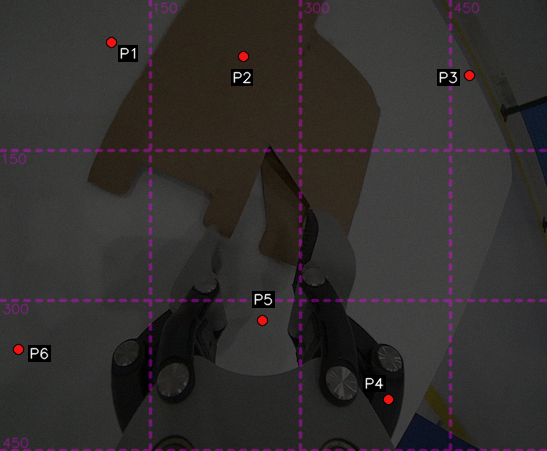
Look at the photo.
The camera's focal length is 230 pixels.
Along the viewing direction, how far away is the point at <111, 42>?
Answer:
4.8 in
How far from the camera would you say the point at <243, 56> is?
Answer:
6.0 in
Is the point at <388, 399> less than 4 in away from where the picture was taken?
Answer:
yes
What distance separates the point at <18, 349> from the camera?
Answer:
3.7 in
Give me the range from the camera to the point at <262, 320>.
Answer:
5.8 in
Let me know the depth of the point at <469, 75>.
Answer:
12.6 in
